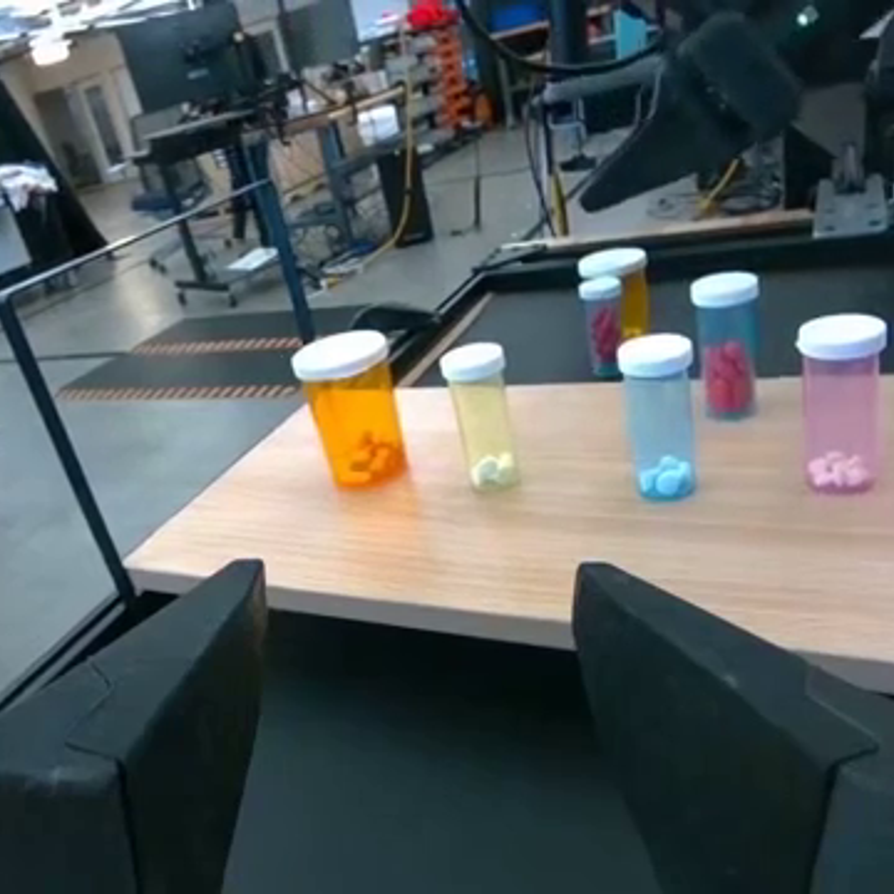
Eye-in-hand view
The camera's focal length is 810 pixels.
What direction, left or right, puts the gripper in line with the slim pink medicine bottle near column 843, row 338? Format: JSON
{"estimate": "right"}
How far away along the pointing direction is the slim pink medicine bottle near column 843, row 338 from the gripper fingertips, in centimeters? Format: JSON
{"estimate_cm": 17.1}
